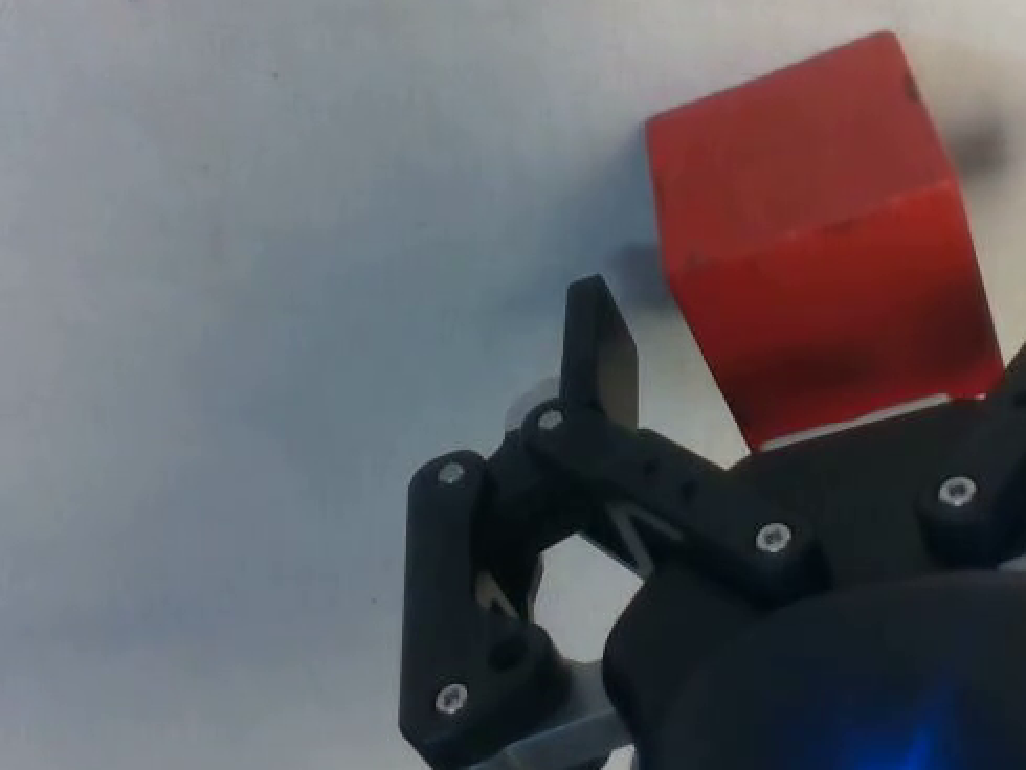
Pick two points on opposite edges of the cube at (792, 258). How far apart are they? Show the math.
True size ≈ 4.8 cm
Opposite edges: (676, 297), (962, 202)
Size in the image = √((962 - 676)² + (297 - 202)²) = 301 px
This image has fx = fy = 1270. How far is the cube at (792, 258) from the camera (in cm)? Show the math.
Depth = focal length × true size / size in the image = 1270 × 4.8 / 301 = 20.3 cm
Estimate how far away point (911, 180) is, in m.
0.20
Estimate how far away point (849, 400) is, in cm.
22.7
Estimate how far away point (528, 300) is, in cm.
27.1
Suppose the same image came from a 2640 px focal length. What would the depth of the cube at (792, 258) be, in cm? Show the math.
Depth = focal length × true size / size in the image = 2640 × 4.8 / 301 = 42.1 cm
